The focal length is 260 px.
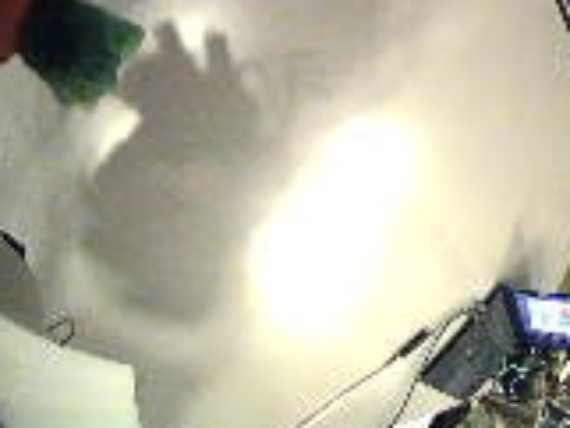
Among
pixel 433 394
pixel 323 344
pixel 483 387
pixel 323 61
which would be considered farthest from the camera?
pixel 483 387

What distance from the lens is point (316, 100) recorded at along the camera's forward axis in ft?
0.758

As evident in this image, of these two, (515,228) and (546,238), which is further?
(546,238)

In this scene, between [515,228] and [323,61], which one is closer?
[323,61]

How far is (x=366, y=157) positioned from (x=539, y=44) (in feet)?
1.296

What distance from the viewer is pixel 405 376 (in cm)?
41.5

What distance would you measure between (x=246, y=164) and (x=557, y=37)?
0.585m

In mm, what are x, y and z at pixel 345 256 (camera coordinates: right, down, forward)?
(64, 48, 294)

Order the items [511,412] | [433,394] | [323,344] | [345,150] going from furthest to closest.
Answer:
[511,412], [433,394], [323,344], [345,150]

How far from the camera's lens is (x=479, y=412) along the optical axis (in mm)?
1998

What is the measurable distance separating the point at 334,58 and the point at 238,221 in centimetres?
17.0

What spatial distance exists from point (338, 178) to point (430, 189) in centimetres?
12.9

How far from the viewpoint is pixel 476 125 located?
0.275m

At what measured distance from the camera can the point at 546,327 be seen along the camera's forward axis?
388 millimetres

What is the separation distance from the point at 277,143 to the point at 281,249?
101 mm

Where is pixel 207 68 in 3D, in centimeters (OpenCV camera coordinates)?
(-7.1, -10.9, 20.5)

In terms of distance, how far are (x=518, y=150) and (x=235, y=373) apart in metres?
0.532

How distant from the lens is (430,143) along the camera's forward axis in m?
0.270

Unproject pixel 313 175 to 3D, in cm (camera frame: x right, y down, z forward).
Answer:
(2.6, -3.7, 25.5)

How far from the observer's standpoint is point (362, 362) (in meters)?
0.365

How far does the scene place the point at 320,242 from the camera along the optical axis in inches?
11.05

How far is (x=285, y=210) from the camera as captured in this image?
261mm

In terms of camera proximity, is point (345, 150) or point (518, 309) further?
point (518, 309)
